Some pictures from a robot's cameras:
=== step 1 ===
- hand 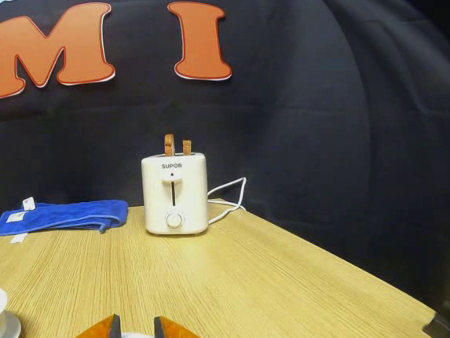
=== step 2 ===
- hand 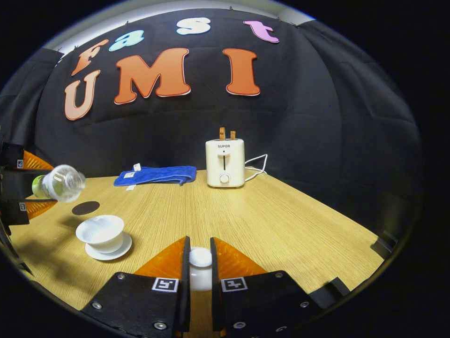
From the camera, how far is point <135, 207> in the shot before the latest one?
Approx. 70 centimetres

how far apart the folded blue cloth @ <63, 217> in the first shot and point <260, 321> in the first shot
Approx. 53 centimetres

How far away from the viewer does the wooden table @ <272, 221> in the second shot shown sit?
Approx. 29 centimetres

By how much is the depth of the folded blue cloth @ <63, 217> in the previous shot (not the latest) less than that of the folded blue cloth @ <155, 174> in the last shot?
9 centimetres

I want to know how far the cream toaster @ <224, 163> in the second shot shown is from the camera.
Approx. 48 centimetres

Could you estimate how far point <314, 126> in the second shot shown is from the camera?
Approx. 63 centimetres

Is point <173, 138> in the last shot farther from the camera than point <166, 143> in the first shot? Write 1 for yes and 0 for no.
1

